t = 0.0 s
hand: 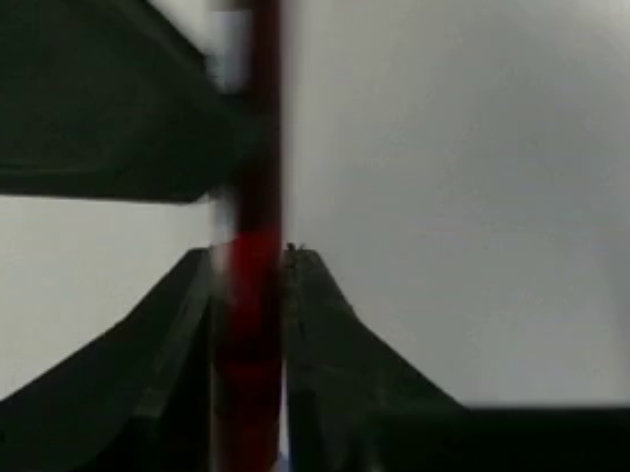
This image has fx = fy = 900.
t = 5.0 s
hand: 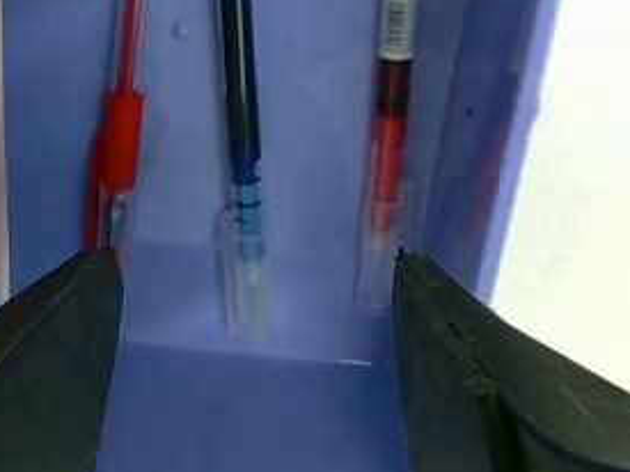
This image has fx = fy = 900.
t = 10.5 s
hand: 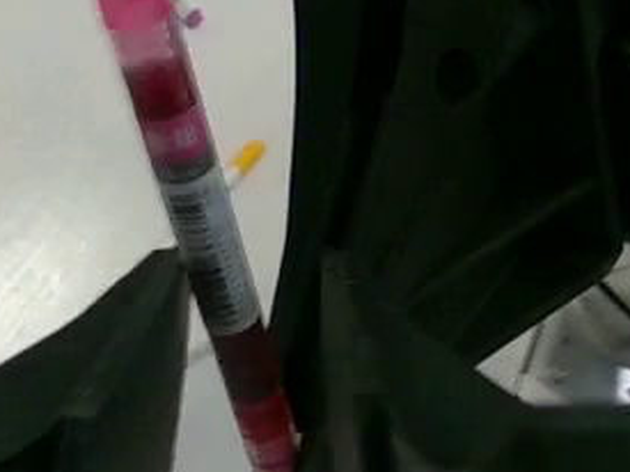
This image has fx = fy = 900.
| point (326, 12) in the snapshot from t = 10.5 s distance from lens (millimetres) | 159 |
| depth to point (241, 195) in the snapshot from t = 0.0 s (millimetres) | 120 |
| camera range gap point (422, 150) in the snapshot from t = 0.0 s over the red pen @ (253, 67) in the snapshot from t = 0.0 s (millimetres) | 259 |
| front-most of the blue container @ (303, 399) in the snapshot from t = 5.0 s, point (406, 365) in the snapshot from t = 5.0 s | point (406, 365) in the snapshot from t = 5.0 s |
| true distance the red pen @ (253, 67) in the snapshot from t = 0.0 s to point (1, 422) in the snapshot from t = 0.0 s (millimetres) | 55 |
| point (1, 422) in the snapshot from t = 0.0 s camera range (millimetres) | 79 |
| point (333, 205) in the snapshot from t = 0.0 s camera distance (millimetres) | 396 |
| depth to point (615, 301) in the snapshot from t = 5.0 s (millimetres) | 295 |
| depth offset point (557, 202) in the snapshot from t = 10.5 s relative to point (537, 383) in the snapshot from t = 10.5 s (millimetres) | -433 |
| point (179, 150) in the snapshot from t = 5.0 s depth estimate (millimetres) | 268 |
